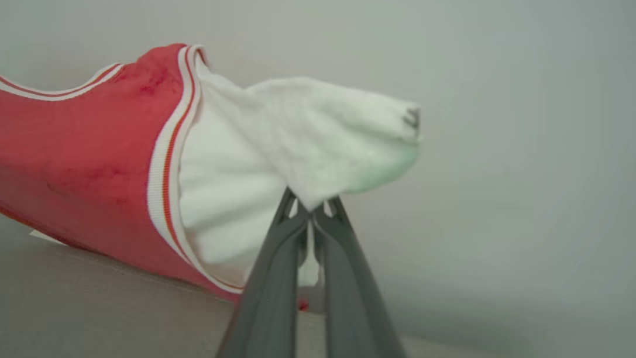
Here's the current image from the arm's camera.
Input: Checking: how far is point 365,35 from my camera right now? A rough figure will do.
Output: Roughly 23 centimetres
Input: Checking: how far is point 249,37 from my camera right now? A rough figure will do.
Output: Roughly 25 centimetres
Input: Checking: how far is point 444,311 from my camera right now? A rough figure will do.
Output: Roughly 42 centimetres
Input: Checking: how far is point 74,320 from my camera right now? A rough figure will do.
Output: Roughly 25 centimetres
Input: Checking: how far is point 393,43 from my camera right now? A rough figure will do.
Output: Roughly 23 centimetres
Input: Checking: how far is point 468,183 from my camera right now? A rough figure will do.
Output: Roughly 30 centimetres
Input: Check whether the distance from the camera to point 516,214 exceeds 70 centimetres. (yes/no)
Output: No
